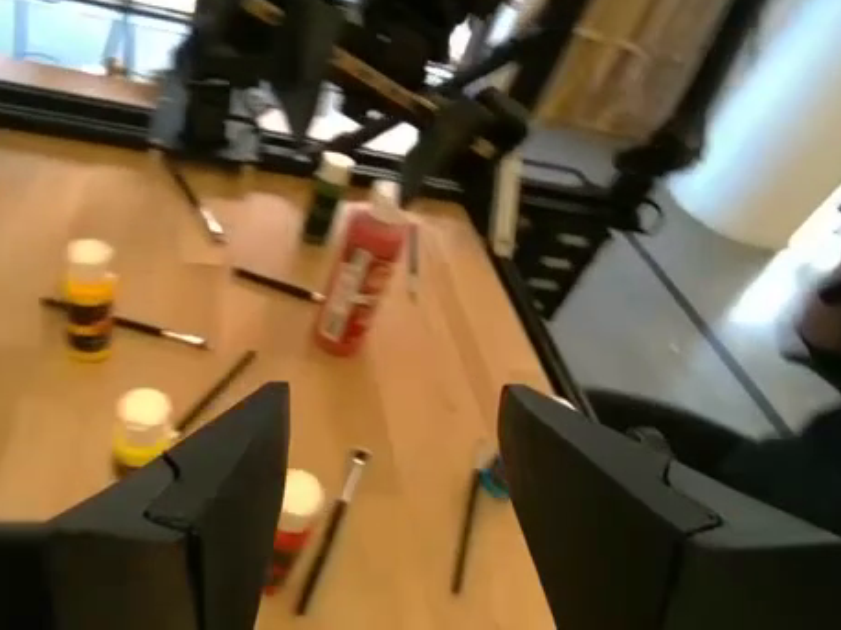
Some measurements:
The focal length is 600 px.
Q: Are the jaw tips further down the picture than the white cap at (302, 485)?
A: no
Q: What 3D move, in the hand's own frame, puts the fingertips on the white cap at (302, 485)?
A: left by 3.0 cm, down by 14.7 cm, forward by 17.3 cm
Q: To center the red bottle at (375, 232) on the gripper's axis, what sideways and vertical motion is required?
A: right by 1.7 cm, down by 4.8 cm
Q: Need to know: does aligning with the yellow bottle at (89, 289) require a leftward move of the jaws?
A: yes
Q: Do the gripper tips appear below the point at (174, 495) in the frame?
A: no
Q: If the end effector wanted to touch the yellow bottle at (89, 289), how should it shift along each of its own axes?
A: left by 18.6 cm, down by 7.6 cm, forward by 29.7 cm
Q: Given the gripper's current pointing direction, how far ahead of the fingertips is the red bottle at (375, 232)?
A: roughly 35.3 cm
